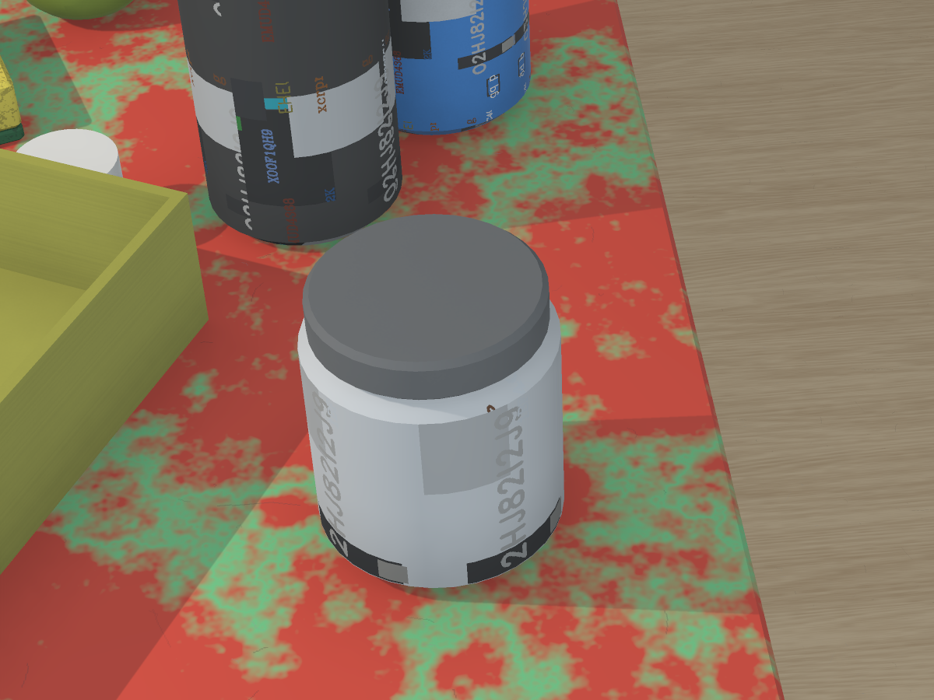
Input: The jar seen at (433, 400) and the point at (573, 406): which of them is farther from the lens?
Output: the point at (573, 406)
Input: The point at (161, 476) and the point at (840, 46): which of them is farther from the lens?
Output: the point at (840, 46)
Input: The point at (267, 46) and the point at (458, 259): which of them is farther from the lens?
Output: the point at (267, 46)
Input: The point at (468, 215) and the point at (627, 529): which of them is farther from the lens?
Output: the point at (468, 215)
